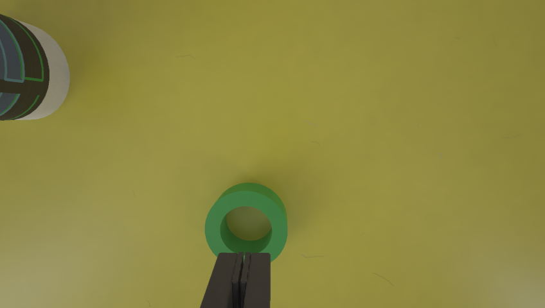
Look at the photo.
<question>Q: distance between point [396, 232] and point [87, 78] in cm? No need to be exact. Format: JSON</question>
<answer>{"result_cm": 23}</answer>
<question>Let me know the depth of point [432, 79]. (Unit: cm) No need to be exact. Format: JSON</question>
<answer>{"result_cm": 16}</answer>
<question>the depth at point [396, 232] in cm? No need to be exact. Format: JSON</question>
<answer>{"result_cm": 18}</answer>
